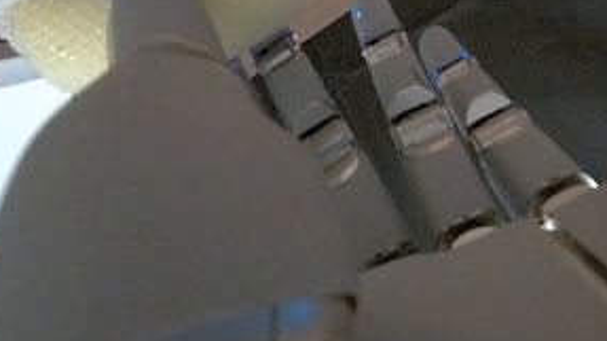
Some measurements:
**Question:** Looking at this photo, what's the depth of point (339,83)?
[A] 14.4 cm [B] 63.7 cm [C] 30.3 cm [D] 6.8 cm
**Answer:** [B] 63.7 cm

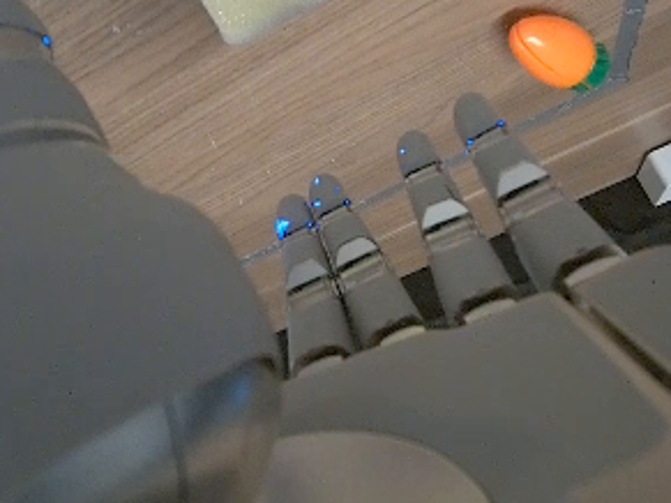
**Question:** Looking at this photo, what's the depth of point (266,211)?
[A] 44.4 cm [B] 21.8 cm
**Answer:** [A] 44.4 cm

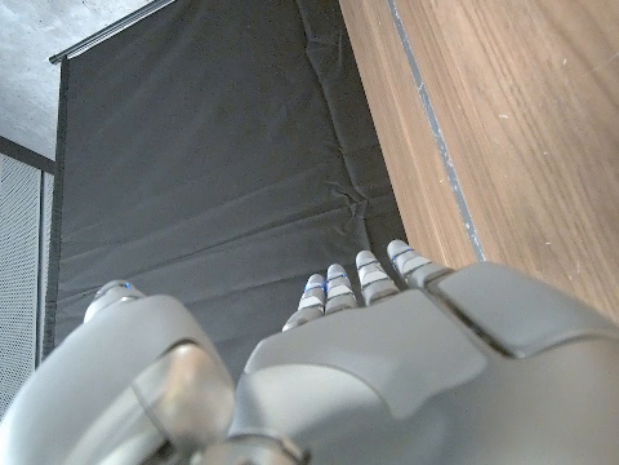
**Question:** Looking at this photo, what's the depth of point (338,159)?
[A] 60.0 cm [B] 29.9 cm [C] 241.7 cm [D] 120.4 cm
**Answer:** [A] 60.0 cm

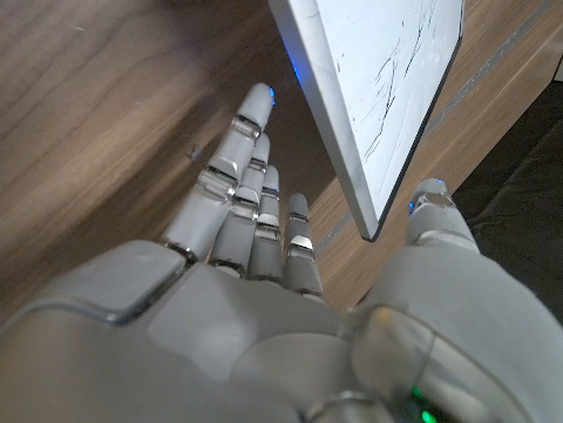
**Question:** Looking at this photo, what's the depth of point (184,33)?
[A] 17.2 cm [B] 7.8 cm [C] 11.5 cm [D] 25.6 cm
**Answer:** [A] 17.2 cm

